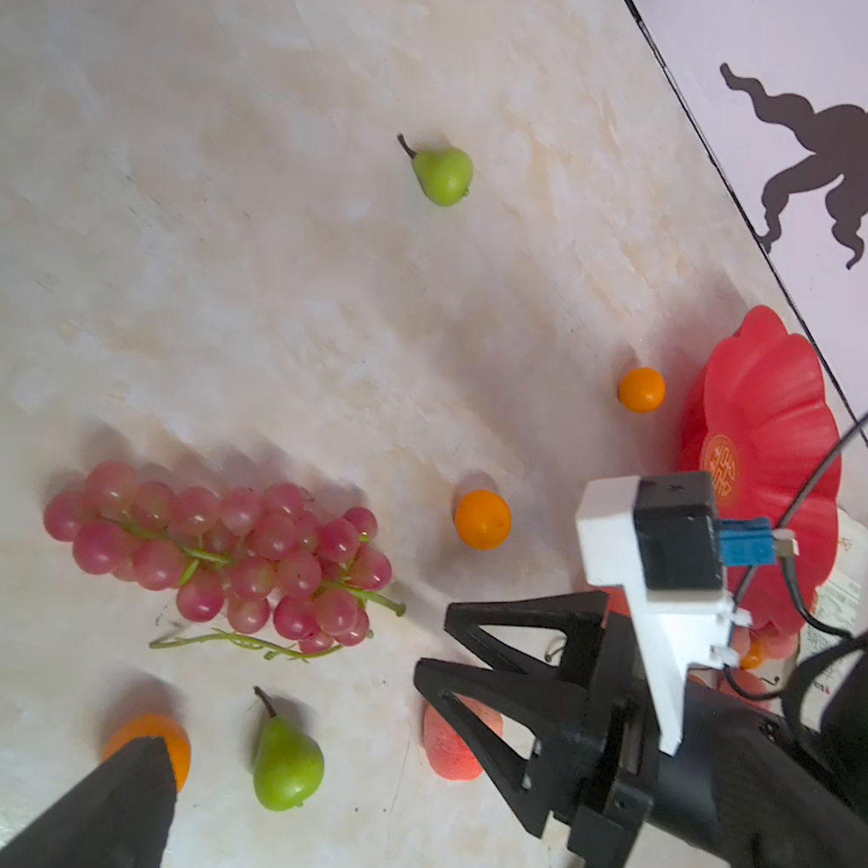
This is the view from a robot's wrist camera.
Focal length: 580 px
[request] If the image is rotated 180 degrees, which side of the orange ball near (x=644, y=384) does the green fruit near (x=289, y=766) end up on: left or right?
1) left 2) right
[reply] 2
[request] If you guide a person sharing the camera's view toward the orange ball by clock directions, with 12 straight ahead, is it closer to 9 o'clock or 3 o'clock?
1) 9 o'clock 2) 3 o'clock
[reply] 2
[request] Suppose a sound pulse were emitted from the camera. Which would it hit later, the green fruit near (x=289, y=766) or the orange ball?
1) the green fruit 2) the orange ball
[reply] 2
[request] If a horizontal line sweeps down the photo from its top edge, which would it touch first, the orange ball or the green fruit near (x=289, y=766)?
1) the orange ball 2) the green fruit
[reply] 1
